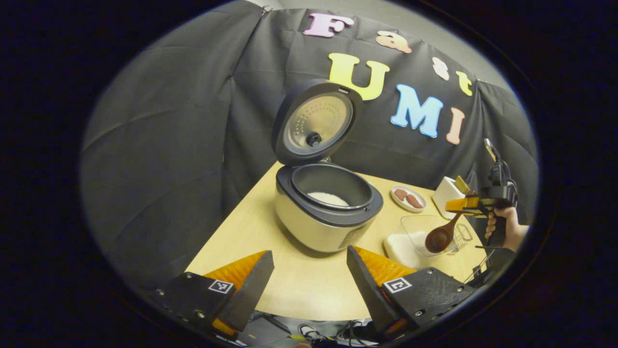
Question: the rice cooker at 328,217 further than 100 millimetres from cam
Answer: Yes.

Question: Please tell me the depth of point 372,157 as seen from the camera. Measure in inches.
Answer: 33.5 inches.

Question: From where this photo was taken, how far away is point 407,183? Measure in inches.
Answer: 35.7 inches.

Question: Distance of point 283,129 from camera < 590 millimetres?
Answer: Yes.

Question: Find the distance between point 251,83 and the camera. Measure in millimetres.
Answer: 674 millimetres.

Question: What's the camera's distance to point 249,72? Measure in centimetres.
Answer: 63.1 centimetres.

